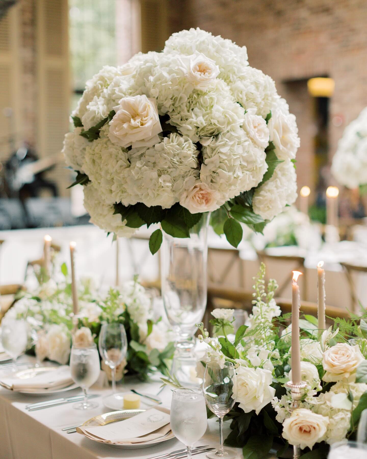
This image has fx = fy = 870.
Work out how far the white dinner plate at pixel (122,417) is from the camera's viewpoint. 7.7 ft
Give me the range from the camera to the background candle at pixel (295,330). 6.7 ft
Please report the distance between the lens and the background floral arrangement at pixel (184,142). 7.6 ft
